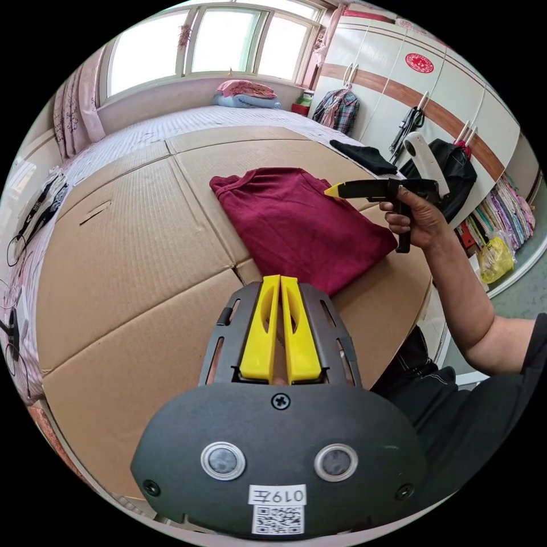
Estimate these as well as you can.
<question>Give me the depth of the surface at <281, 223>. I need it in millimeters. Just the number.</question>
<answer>318</answer>
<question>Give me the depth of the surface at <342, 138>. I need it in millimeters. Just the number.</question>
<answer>1099</answer>
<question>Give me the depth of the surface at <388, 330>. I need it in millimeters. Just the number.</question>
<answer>286</answer>
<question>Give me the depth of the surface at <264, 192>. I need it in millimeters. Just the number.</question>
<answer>363</answer>
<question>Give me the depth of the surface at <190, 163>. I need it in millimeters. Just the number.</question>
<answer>438</answer>
